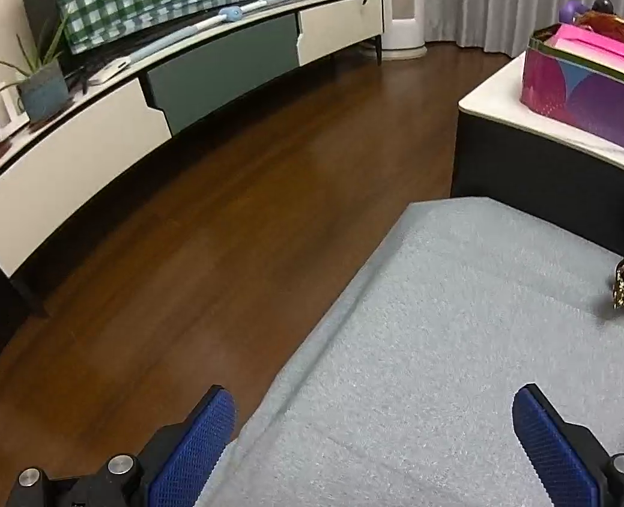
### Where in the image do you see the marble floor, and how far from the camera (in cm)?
I can't spot any marble floor.

